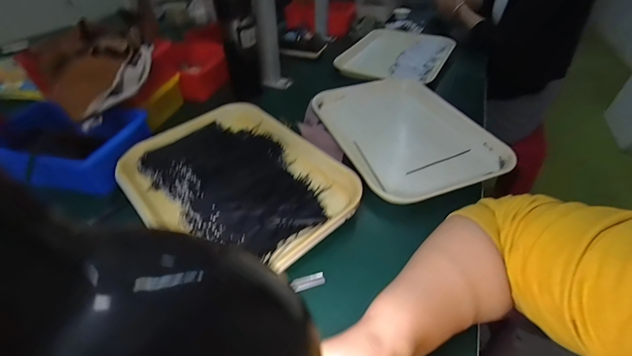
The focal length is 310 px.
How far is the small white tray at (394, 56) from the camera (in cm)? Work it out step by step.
Endpoints: (342, 52), (447, 60)
Actual span ≈ 25.7 cm
Span in pixels = √((447 − 342)² + (60 − 52)²) = 105 px
Distance = focal length × actual span / span in pixels = 310 × 25.7 / 105 = 75.9 cm
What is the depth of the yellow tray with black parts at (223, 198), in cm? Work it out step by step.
Endpoints: (134, 145), (301, 257)
Actual span ≈ 27.1 cm
Span in pixels = √((301 − 134)² + (257 − 145)²) = 201 px
Distance = focal length × actual span / span in pixels = 310 × 27.1 / 201 = 41.8 cm
